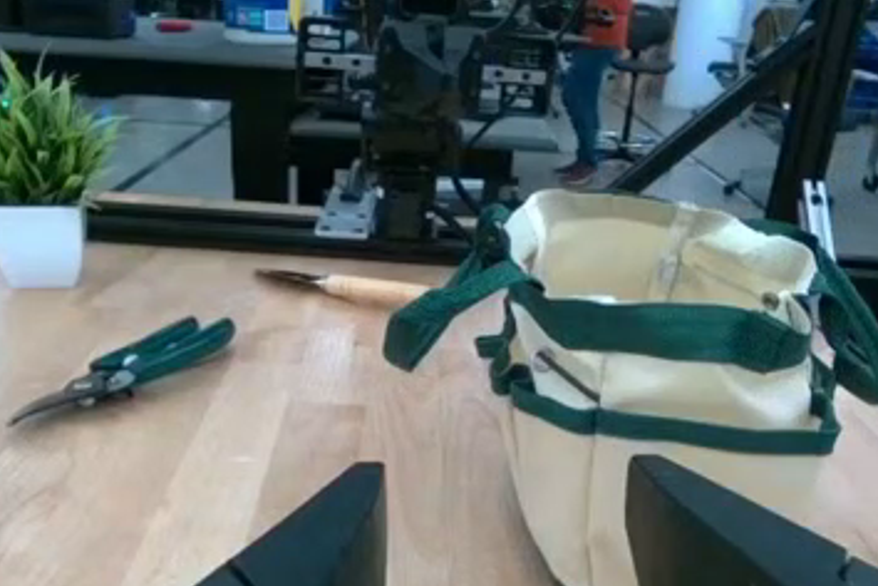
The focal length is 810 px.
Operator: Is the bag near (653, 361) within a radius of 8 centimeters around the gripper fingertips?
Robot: Nope
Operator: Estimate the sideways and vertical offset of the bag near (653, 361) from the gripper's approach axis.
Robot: Right by 7.0 centimeters, then down by 4.7 centimeters
